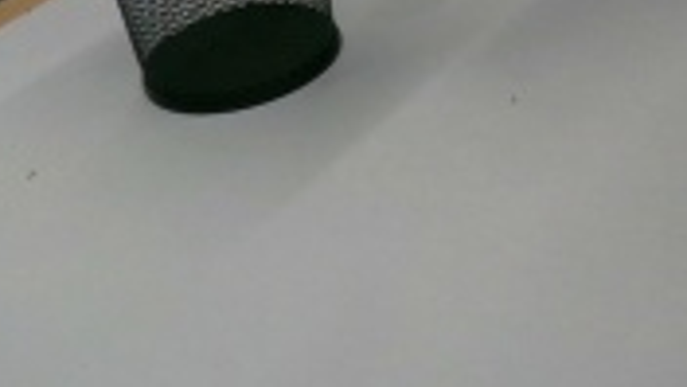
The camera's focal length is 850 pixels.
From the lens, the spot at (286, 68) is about 13 inches away.
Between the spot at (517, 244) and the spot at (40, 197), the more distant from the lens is the spot at (40, 197).
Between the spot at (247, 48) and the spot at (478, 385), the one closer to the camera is the spot at (478, 385).
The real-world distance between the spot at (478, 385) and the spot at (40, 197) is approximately 7 inches.
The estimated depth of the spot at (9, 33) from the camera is 17 inches.
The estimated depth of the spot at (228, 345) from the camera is 9 inches.
